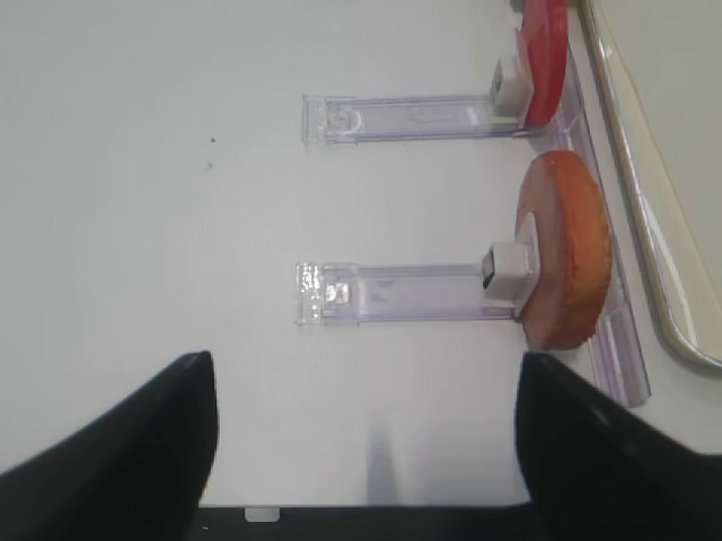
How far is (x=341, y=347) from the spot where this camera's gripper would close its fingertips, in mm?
193

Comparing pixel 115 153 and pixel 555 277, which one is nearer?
pixel 555 277

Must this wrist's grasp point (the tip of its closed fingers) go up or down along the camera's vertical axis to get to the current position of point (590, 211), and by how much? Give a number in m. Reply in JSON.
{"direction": "up", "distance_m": 0.042}

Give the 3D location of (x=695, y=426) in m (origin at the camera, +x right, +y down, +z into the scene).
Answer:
(0.172, 0.093, 0.287)

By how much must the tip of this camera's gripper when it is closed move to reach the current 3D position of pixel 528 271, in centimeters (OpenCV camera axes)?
(8.2, -1.5, 15.7)

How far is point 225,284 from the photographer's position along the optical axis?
33.2 cm

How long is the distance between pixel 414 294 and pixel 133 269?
171 mm

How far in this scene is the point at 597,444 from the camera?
0.083 metres

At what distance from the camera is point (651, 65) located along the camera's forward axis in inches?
15.18

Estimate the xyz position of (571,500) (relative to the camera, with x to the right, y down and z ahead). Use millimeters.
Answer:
(35, 42, 93)

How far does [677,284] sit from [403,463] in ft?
0.606

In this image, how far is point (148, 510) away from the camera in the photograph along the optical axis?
0.087 metres

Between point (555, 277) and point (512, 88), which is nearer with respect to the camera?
point (555, 277)

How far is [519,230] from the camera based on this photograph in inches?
12.10

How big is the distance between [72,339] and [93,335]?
1.1 centimetres

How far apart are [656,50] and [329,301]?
29.0 cm

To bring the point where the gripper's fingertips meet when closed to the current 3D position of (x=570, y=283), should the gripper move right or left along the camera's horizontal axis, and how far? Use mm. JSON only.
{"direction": "right", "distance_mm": 86}

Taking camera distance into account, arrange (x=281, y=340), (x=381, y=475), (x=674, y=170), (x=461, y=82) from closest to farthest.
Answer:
(x=381, y=475) → (x=281, y=340) → (x=674, y=170) → (x=461, y=82)

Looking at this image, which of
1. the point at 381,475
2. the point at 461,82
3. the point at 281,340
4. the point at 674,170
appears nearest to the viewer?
the point at 381,475

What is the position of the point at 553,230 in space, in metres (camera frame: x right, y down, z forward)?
(0.086, -0.007, 0.251)

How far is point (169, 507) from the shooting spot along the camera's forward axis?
0.096 m

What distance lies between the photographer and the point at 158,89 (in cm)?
40.1

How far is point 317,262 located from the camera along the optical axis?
1.100 ft

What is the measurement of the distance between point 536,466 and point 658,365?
0.233 meters

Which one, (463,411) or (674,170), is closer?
(463,411)

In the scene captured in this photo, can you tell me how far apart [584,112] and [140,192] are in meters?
0.299

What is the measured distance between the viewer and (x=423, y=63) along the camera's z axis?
1.315 feet
